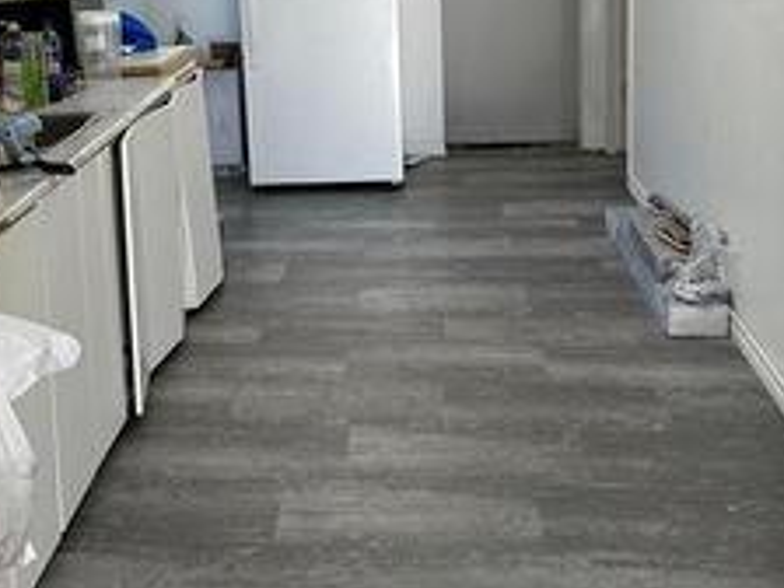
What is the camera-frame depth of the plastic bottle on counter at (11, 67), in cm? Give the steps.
Opposite edges: (10, 20), (10, 104)
Actual size parallel to the image plane ≈ 25.7 cm
Size in the image = 104 − 20 = 84 px
Focal length ≈ 1170 px
Depth = focal length × actual size ÷ size in the image = 1170 × 25.7 ÷ 84 = 358.0 cm
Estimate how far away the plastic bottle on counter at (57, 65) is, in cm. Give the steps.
Opposite edges: (51, 27), (55, 102)
Actual size parallel to the image plane ≈ 23.9 cm
Size in the image = √((55 − 51)² + (102 − 27)²) = 75 px
Depth = focal length × actual size ÷ size in the image = 1170 × 23.9 ÷ 75 = 372.8 cm
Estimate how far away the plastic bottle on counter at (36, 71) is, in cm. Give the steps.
Opposite edges: (32, 32), (36, 110)
Actual size parallel to the image plane ≈ 23.1 cm
Size in the image = √((36 − 32)² + (110 − 32)²) = 78 px
Depth = focal length × actual size ÷ size in the image = 1170 × 23.1 ÷ 78 = 346.5 cm
